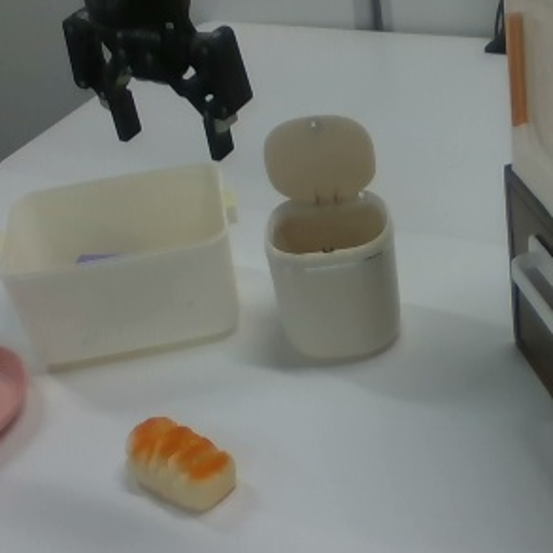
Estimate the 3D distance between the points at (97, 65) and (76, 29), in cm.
4.7
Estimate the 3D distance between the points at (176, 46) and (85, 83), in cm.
10.9
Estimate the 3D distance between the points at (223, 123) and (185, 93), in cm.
3.7
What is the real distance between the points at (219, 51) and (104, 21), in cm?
8.2
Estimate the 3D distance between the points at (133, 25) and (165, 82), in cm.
6.0
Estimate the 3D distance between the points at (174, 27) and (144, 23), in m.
0.024
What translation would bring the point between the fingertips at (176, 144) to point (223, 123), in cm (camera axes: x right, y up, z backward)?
4.2, 1.0, 4.7
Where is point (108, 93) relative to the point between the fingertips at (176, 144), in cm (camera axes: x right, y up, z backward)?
-5.0, 3.7, 1.5
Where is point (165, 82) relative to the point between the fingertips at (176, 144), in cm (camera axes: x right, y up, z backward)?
-0.1, 4.0, 5.2
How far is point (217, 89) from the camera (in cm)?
82.0
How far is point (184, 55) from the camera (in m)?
0.821
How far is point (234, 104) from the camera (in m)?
0.827
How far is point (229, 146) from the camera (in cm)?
86.3
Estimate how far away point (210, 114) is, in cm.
83.9
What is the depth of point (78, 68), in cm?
88.3
